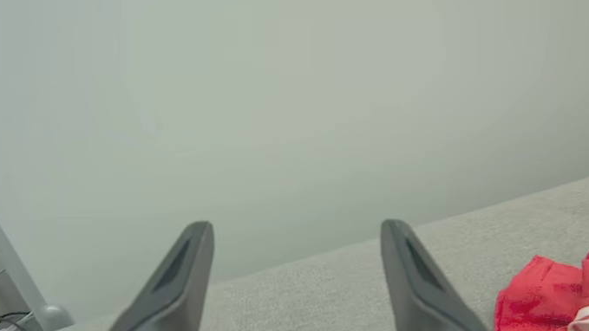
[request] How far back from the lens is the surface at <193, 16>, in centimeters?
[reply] 53.4 centimeters.
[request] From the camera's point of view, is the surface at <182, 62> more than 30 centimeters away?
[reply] Yes.
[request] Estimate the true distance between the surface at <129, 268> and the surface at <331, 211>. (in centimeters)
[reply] 33.2 centimeters.
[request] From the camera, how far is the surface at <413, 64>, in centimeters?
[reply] 60.7 centimeters.
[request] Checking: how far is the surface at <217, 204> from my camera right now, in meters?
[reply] 0.631 meters.
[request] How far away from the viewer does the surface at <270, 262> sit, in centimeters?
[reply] 68.1 centimeters.
